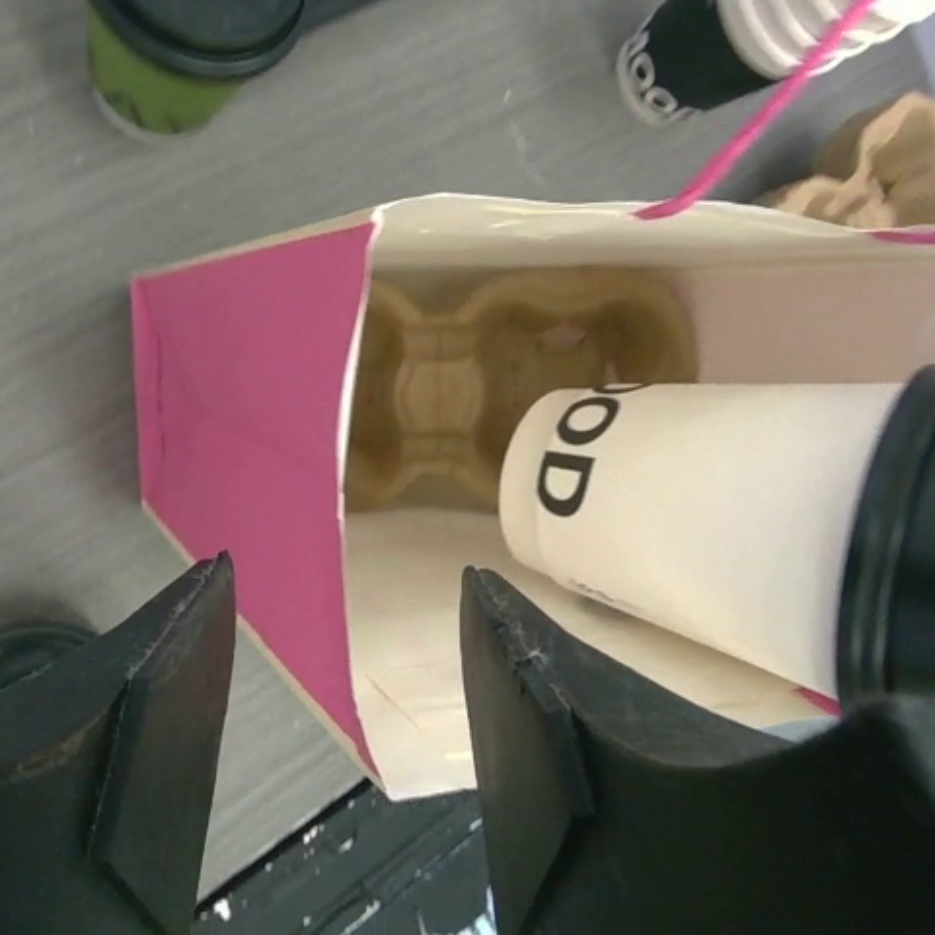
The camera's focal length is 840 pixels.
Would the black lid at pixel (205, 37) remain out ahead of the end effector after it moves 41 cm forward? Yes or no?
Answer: no
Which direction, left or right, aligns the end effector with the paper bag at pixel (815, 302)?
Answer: right
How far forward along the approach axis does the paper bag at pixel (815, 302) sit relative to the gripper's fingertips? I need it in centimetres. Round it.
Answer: 13
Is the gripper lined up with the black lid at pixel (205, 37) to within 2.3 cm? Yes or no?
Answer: no
